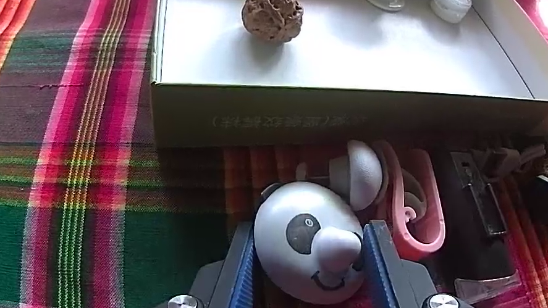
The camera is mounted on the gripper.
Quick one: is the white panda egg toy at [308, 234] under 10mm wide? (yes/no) no
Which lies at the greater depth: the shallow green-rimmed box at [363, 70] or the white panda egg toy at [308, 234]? the shallow green-rimmed box
